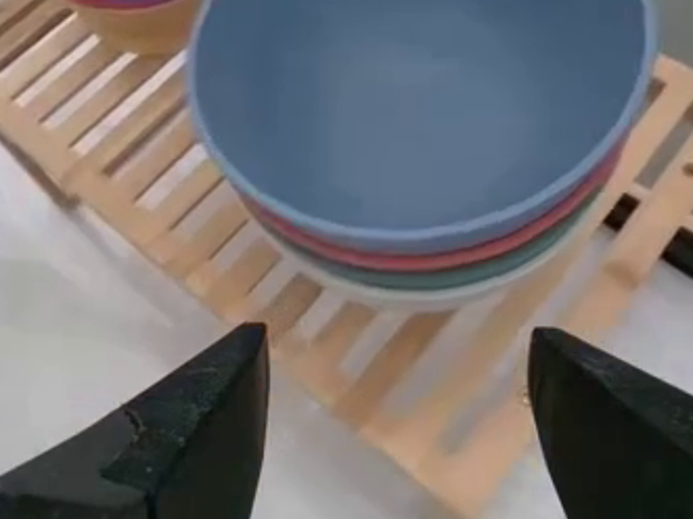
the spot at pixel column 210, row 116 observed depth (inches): 8.8
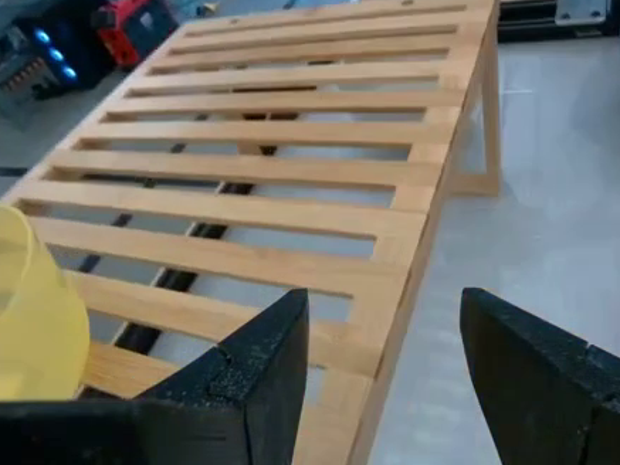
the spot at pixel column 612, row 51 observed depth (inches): 19.1
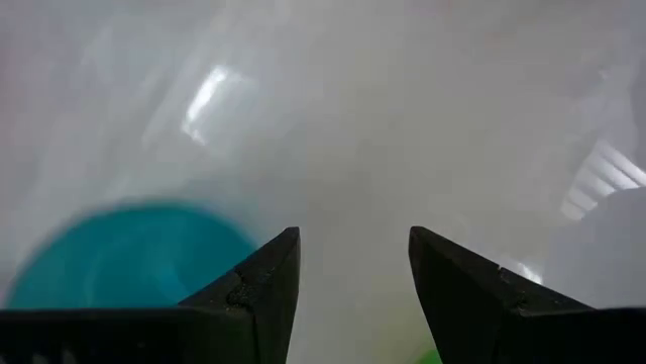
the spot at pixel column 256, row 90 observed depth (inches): 8.0
